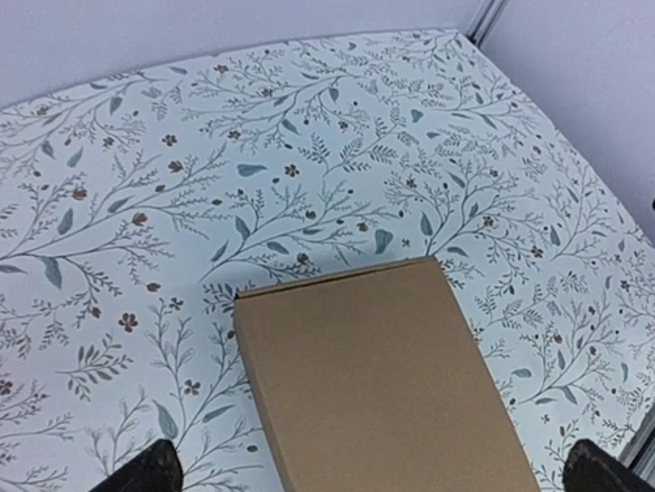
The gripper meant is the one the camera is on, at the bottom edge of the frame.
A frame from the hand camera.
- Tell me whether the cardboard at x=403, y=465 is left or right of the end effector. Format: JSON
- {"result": "right"}
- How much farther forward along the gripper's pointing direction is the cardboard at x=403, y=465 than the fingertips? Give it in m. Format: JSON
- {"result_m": 0.135}
